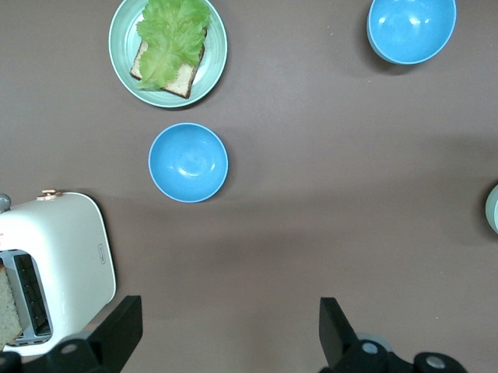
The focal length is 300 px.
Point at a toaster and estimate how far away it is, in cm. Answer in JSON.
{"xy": [56, 258], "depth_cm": 43.4}
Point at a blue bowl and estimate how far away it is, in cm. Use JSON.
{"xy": [187, 155], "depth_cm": 54.8}
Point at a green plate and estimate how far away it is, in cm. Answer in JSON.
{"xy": [125, 40], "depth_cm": 51.6}
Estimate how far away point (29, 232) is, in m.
0.416
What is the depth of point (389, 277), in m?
0.595
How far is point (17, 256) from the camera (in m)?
0.438
